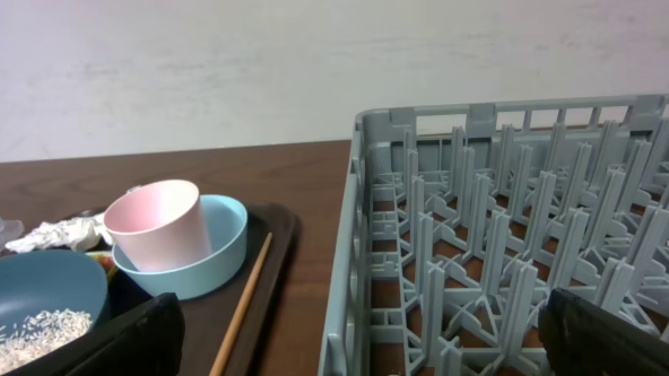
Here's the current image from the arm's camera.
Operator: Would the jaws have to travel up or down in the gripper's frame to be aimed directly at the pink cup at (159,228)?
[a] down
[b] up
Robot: a
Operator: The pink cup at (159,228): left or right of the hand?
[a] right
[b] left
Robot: b
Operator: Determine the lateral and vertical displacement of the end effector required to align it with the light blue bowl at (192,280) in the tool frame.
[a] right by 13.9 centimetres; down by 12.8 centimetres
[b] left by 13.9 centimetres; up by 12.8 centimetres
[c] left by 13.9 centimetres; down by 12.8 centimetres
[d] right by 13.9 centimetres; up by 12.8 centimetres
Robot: c
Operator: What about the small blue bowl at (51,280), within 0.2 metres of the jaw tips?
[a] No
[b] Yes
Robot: a
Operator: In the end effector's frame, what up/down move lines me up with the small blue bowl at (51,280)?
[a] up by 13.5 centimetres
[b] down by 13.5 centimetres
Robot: b
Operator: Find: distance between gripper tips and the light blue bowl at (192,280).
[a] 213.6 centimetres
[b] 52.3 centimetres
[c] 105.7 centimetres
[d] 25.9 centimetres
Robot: d
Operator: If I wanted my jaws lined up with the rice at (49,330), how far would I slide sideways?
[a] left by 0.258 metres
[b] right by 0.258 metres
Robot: a
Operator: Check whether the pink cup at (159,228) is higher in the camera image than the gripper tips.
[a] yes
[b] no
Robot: a
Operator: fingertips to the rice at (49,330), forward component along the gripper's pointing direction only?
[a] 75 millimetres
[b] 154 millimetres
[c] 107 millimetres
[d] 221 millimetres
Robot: b
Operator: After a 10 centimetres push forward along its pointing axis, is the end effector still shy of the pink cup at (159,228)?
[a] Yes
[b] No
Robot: a
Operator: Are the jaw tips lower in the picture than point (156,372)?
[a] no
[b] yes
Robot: a
